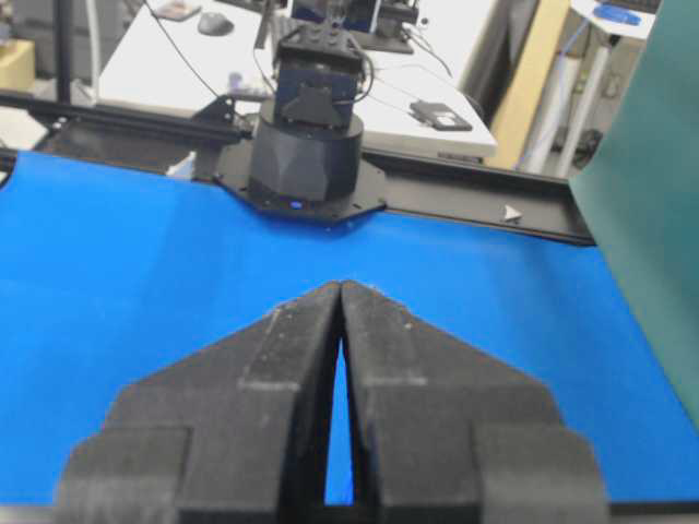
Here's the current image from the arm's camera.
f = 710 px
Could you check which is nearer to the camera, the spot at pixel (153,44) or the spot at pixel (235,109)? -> The spot at pixel (235,109)
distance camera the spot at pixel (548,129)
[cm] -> 254.5 cm
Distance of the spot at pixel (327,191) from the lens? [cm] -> 77.4 cm
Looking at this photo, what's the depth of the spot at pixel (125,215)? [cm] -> 71.3 cm
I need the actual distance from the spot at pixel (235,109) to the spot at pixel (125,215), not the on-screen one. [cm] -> 34.8 cm
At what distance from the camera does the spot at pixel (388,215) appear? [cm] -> 81.3 cm
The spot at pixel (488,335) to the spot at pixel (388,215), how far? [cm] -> 22.0 cm
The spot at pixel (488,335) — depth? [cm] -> 65.0 cm
